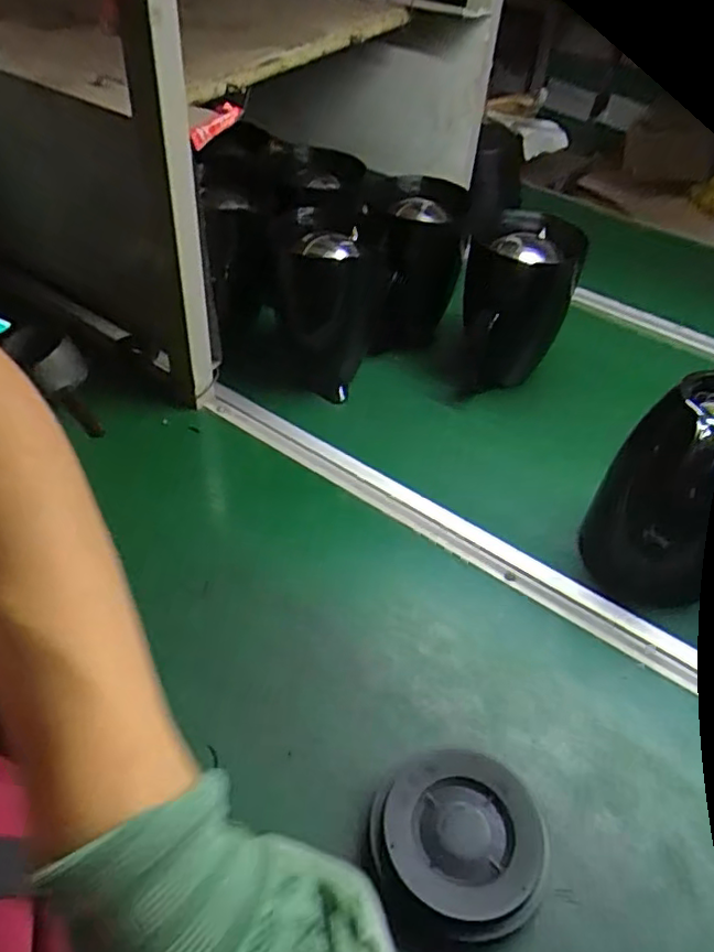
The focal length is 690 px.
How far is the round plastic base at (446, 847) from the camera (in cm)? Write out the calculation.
Edges: (458, 749), (458, 946)
True size: about 13.4 cm
Size in pixels = 946 - 749 = 197 px
Depth = focal length * true size / size in pixels = 690 * 13.4 / 197 = 46.9 cm
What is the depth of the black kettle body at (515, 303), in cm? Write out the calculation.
Edges: (533, 210), (503, 390)
True size: about 22.3 cm
Size in pixels = sqrt((533 - 503)^2 + (390 - 210)^2) = 182 px
Depth = focal length * true size / size in pixels = 690 * 22.3 / 182 = 84.5 cm
